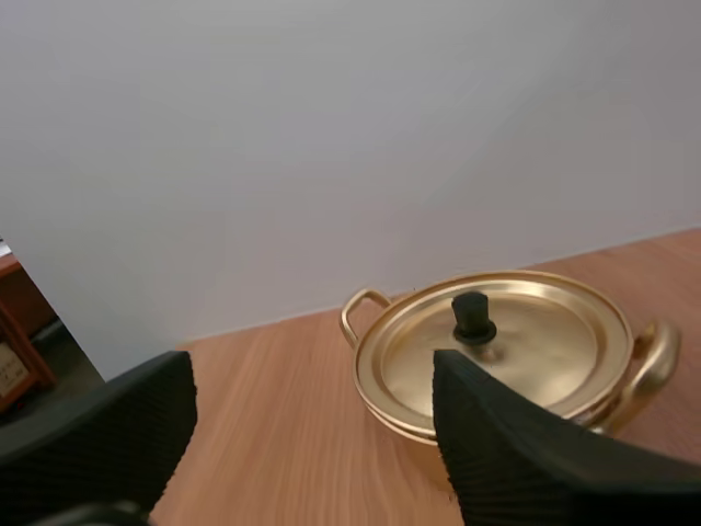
Along the viewing direction, how far away is the pot located at (493, 341), in cm? Answer in JSON.
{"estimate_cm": 26.3}
What's nearer the camera in this picture, the point at (661, 302) or the point at (44, 101)? Answer in JSON.
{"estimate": "point at (661, 302)"}
What's the depth to the point at (253, 136), in cm? Answer in JSON.
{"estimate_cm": 44.1}
I'm wondering how far the pot located at (493, 341) is from the point at (253, 136). Give it in cm. Answer in JSON.
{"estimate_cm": 31.8}
The point at (372, 444) and the point at (218, 248): how much farther off is the second one, in cm? Answer in JSON.
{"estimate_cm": 18.4}
For the log: distance between the point at (644, 419) and the point at (372, 444), in cm? Answer in JSON.
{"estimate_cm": 18.1}
